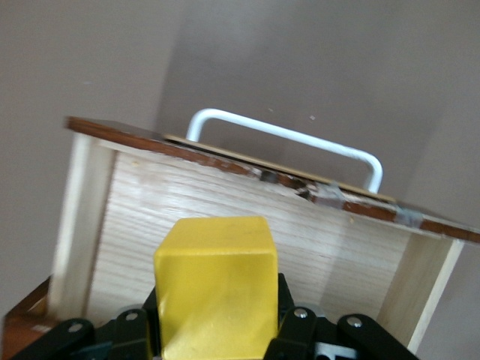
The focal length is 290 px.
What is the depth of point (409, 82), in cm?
36.1
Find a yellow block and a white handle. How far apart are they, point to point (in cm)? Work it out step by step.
Yellow block: at (217, 268), depth ≈ 11.4 cm
White handle: at (373, 180), depth ≈ 24.3 cm
Offset across the image ≈ 12.5 cm
Depth offset = 24.3 - 11.4 = 12.9 cm
Distance = √(offset across the image² + depth offset²) = √(12.5² + 12.9²) = 18.0 cm
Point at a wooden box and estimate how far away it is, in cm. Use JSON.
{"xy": [357, 253], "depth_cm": 28.7}
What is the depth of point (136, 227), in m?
0.278
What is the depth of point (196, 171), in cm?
27.0
